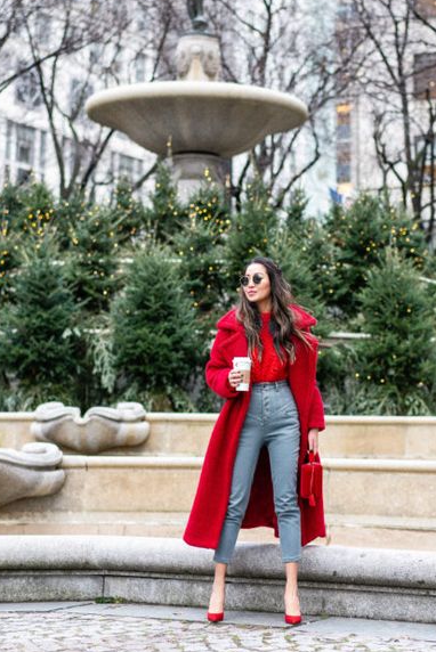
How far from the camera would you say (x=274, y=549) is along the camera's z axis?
6173 millimetres

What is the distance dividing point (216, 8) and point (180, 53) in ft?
39.6

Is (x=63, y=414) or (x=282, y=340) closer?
(x=282, y=340)

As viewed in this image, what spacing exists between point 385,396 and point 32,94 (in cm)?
2474

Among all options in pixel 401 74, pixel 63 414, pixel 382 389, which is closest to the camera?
pixel 63 414

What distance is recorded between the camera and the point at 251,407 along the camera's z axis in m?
5.95

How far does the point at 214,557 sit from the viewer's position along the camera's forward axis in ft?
19.6

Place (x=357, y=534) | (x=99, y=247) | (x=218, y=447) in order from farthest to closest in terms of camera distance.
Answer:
(x=99, y=247)
(x=357, y=534)
(x=218, y=447)

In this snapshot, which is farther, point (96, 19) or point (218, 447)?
point (96, 19)

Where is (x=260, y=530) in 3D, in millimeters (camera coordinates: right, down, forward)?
(314, 1500, 8353)

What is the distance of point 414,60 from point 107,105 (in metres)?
14.0

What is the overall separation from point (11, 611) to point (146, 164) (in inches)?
2069

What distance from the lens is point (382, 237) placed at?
14714 millimetres

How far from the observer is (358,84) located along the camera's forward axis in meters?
29.3

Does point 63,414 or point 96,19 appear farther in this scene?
point 96,19

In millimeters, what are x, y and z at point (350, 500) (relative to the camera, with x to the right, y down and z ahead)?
(958, 1261, 8203)

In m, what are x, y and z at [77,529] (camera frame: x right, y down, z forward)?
(-1.04, 1.50, 8.39)

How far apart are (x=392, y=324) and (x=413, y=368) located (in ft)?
1.80

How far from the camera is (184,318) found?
499 inches

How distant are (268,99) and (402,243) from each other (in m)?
3.10

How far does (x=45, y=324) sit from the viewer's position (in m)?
12.6

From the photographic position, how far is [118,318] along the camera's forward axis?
12.7 meters

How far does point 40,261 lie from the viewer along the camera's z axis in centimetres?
1294
